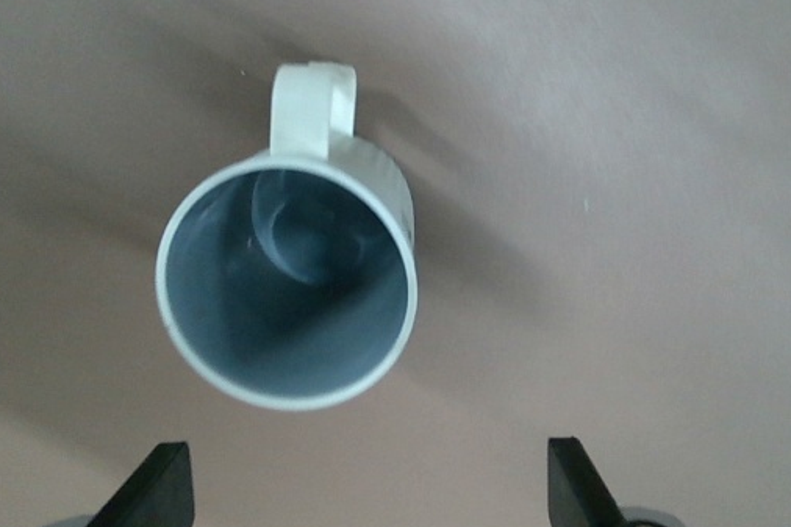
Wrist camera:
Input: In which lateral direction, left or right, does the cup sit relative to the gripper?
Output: Left.
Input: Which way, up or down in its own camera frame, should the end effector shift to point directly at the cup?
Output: Up.
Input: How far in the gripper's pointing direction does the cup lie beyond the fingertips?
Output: Roughly 113 millimeters.
